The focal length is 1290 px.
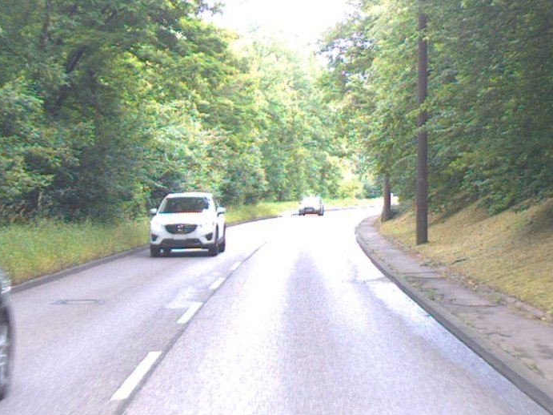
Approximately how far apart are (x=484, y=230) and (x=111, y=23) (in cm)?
1437

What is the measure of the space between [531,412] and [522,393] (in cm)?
87

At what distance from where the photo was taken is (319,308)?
18425mm

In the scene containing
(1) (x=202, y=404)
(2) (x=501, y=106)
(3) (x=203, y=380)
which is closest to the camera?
(1) (x=202, y=404)

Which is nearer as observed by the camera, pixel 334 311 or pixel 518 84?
pixel 334 311

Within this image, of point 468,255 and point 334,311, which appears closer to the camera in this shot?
point 334,311

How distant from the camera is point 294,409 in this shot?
962 cm

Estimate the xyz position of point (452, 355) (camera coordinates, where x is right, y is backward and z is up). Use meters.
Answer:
(1.76, -12.90, -1.41)

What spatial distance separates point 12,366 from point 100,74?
31380 mm

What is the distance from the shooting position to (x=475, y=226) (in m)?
34.9

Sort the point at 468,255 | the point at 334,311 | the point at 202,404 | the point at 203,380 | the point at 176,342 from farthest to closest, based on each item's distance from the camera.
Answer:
the point at 468,255 > the point at 334,311 > the point at 176,342 > the point at 203,380 > the point at 202,404

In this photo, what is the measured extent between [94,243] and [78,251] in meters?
2.49

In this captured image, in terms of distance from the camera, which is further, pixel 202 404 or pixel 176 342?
pixel 176 342

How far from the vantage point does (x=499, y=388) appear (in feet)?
35.1

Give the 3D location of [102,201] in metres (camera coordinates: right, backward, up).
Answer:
(-5.34, -39.67, 0.17)

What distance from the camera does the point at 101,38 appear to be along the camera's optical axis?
126 ft

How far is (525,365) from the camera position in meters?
11.3

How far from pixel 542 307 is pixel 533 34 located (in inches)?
424

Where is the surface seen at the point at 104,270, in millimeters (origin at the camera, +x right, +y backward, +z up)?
(-3863, -29108, -1340)

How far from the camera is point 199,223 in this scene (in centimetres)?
3571

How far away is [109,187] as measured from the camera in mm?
39698

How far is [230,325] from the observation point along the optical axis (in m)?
16.1

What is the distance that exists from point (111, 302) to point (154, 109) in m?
33.7
